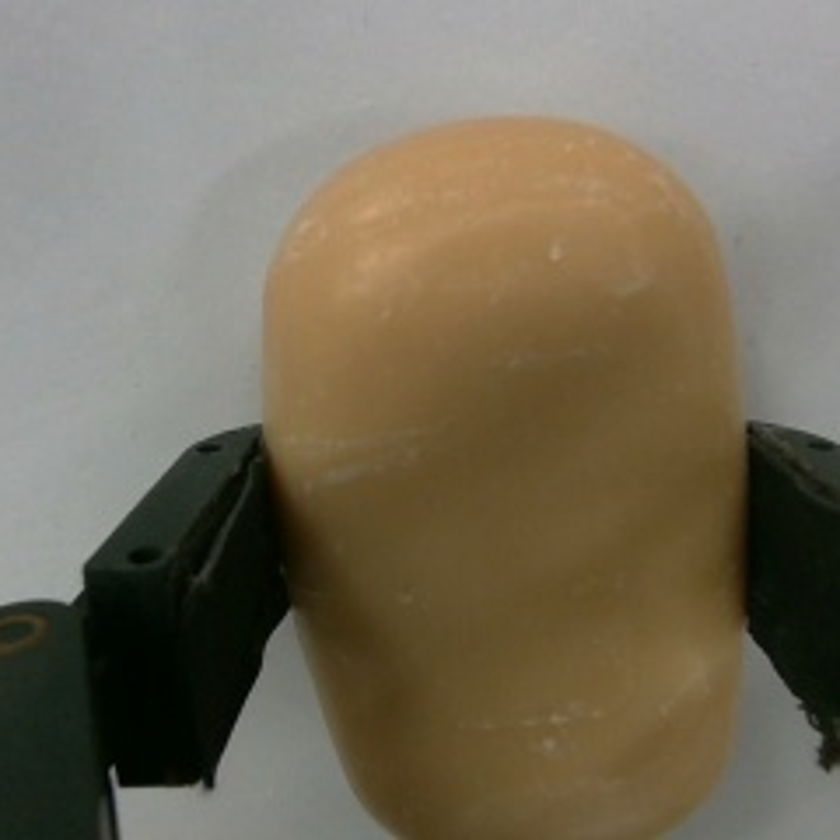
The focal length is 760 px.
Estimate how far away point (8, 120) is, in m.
0.100
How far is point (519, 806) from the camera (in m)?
0.084
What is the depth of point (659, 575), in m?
0.083
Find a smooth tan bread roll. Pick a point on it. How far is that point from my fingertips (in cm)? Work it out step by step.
Where the fingertips would meet: at (509, 470), depth ≈ 11.4 cm
Smooth tan bread roll: at (502, 411), depth ≈ 7.7 cm
Ahead = object depth - fingertip depth = 7.7 - 11.4 = -3.7 cm
Right of the fingertips ≈ -0.4 cm
Down from the fingertips ≈ -0.8 cm
Distance = sqrt(ahead^2 + right^2 + down^2) = sqrt((-3.7)^2 + (-0.4)^2 + (-0.8)^2) = 3.8 cm
